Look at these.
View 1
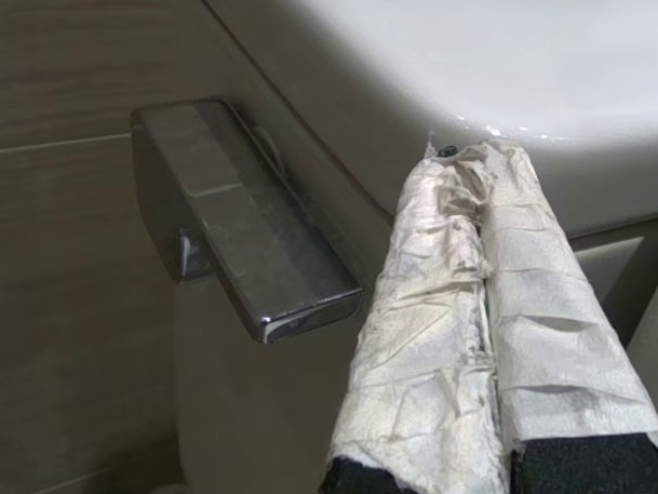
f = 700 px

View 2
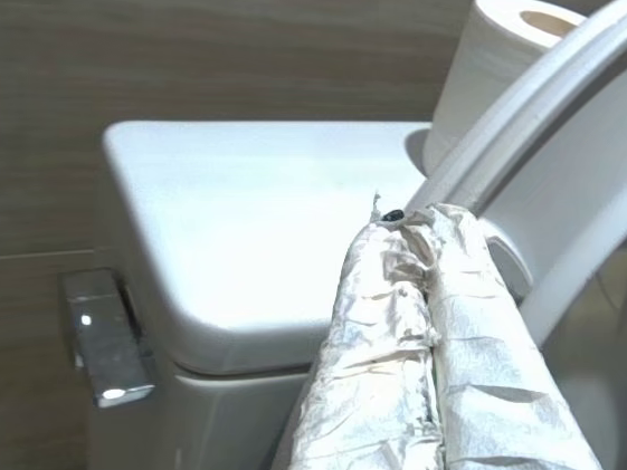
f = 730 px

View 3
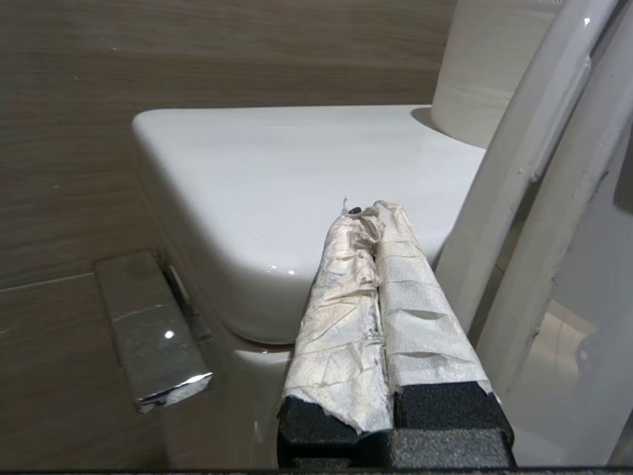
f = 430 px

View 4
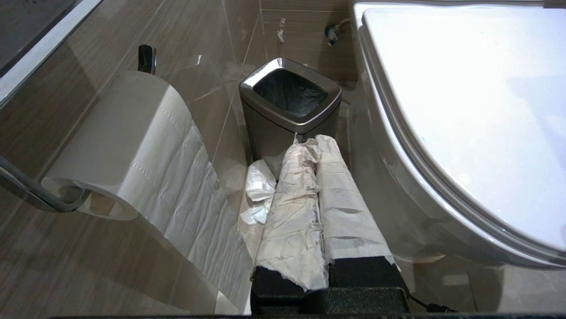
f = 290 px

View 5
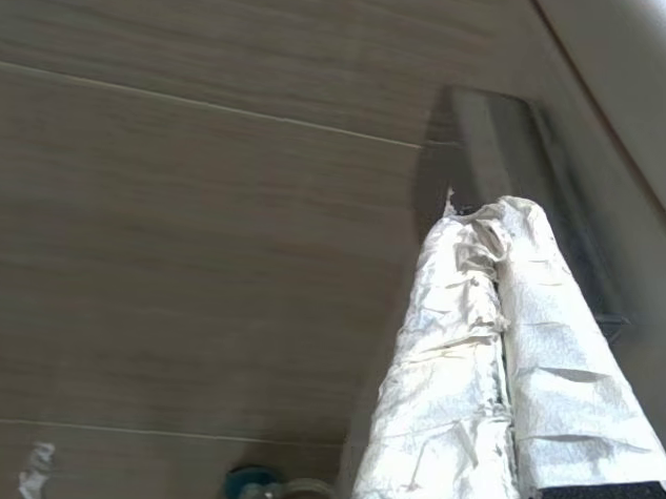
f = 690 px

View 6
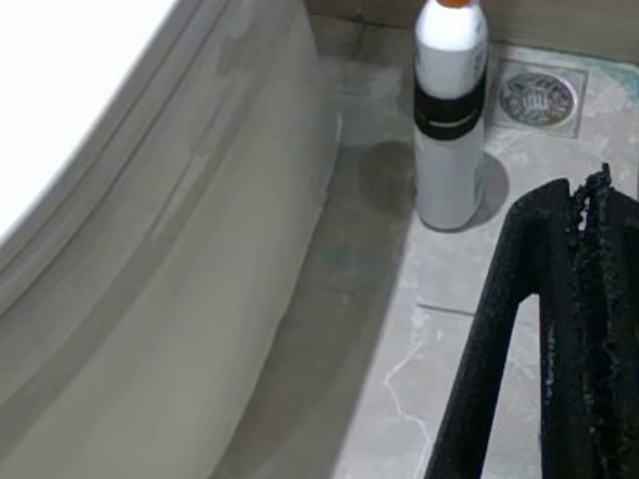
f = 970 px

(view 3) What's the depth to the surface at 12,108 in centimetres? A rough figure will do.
About 30 cm.
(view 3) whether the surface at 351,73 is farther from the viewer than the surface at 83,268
Yes.
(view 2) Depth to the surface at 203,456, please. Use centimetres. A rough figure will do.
About 34 cm.
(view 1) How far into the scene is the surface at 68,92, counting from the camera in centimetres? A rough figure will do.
About 38 cm.
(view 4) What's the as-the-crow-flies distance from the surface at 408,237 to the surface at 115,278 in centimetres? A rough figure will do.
About 45 cm.
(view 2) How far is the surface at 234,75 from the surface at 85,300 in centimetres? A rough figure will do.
About 24 cm.
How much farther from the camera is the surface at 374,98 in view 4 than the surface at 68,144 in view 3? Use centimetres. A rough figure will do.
18 cm.
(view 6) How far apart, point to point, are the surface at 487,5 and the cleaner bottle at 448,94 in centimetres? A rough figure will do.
About 28 cm.
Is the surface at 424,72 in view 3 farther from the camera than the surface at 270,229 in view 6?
No.
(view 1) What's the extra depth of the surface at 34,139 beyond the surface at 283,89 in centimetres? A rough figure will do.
About 21 cm.
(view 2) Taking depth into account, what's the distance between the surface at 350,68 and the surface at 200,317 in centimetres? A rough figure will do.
About 33 cm.
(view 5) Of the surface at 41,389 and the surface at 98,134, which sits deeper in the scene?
The surface at 41,389.
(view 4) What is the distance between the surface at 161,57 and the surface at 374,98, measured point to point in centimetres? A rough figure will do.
About 34 cm.
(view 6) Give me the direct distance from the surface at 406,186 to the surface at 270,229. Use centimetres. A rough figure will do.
About 19 cm.
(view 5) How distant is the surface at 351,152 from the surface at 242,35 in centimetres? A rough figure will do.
About 9 cm.
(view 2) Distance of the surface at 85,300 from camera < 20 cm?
No.
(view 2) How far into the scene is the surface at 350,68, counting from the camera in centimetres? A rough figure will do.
About 58 cm.
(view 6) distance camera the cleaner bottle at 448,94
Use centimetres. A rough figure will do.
About 76 cm.
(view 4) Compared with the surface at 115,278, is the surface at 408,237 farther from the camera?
Yes.
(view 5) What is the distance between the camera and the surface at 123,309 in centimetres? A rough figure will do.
About 48 cm.
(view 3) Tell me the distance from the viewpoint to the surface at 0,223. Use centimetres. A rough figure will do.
About 32 cm.
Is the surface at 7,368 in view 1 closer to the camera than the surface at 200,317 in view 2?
No.
